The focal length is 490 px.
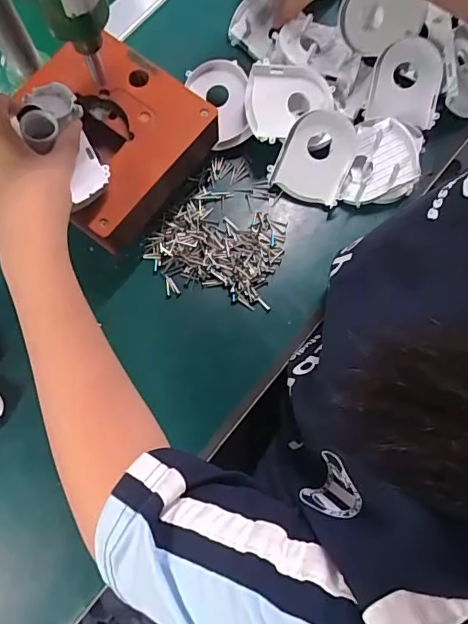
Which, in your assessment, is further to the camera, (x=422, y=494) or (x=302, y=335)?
(x=302, y=335)

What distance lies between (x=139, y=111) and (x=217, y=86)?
99 millimetres

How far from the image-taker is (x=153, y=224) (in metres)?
0.46

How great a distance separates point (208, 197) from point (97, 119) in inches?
4.71

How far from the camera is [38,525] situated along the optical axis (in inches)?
16.23

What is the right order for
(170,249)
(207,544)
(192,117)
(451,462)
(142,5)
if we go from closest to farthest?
(451,462)
(207,544)
(192,117)
(170,249)
(142,5)

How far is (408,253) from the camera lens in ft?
1.04

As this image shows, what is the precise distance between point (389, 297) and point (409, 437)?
0.12m

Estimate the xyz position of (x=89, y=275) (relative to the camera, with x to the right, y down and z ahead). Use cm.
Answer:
(-13.4, -3.4, 45.4)

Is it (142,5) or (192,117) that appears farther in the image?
(142,5)

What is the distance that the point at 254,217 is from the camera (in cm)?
46.8

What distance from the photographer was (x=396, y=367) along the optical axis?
256 millimetres

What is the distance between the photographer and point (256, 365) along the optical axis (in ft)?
1.44

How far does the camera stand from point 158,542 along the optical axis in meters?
0.27

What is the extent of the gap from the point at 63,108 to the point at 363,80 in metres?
0.29

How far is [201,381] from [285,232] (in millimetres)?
160

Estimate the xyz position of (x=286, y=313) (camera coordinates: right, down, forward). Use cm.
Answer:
(4.8, 0.2, 44.6)

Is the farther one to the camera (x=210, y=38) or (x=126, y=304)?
(x=210, y=38)

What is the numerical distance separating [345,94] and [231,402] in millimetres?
313

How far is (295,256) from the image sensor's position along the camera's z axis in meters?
0.46

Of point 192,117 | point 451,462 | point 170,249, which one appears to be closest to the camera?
point 451,462

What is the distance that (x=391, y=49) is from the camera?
45.3 centimetres

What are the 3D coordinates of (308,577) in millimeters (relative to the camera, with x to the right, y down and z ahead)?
(32, 115, 211)
